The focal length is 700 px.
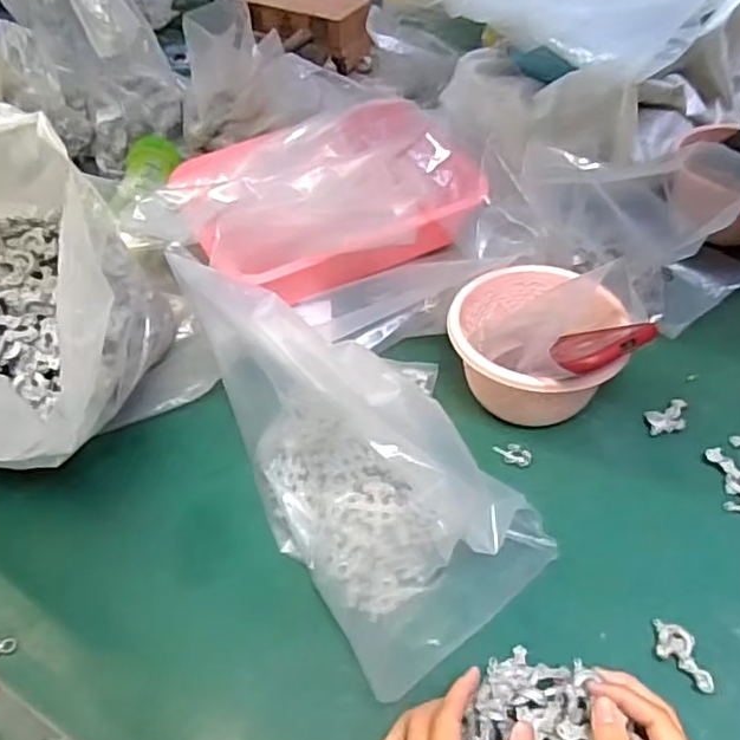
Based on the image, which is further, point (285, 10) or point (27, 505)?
point (285, 10)

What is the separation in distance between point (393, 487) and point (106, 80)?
2.279ft

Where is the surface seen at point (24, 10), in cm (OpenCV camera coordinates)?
(-40.9, -42.6, 83.0)

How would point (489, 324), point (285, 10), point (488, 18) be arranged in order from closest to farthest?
point (489, 324)
point (488, 18)
point (285, 10)

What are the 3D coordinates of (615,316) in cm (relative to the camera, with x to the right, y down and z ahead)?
(21.3, -4.7, 60.3)

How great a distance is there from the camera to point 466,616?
46.6cm

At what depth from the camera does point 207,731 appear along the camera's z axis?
462mm

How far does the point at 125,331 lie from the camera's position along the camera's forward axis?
58.7 centimetres

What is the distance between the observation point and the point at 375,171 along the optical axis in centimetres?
70.0

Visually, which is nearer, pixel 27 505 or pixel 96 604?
pixel 96 604

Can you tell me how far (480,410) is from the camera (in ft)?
2.075

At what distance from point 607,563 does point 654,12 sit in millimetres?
642

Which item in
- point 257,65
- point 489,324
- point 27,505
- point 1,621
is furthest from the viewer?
point 257,65

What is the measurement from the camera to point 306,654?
49.3cm

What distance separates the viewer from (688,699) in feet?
1.484

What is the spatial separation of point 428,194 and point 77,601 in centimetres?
48.7

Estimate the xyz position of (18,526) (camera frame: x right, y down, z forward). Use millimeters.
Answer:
(-282, 126, 559)

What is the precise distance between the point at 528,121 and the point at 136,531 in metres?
0.592

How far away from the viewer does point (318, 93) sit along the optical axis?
0.889 meters

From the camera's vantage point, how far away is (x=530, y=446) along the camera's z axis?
60.3cm

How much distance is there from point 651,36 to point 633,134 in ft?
0.330

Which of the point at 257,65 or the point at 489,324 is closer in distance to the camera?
the point at 489,324

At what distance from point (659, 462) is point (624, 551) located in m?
0.097
